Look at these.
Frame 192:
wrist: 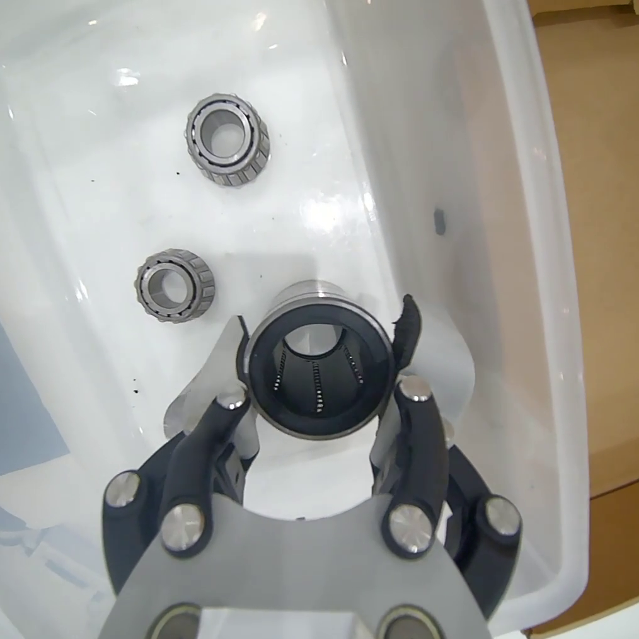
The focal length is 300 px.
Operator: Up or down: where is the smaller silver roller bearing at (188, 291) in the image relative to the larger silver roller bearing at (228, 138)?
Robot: down
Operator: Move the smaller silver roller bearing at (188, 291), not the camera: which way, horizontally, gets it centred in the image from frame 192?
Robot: right
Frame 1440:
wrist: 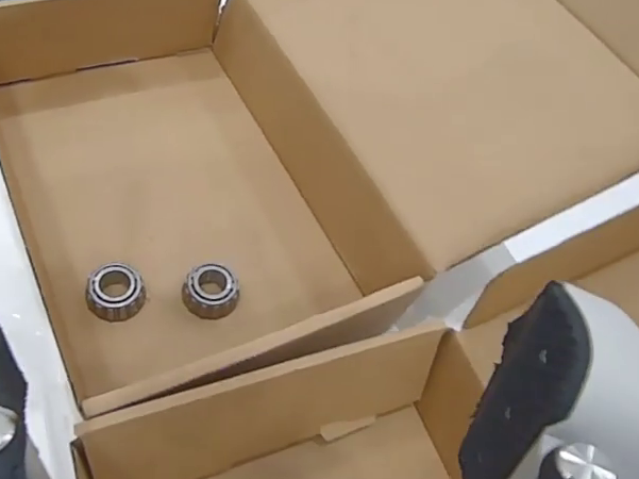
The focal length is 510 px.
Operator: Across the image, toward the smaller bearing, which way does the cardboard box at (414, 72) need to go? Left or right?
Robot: left
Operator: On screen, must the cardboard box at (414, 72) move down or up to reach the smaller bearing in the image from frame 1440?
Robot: down
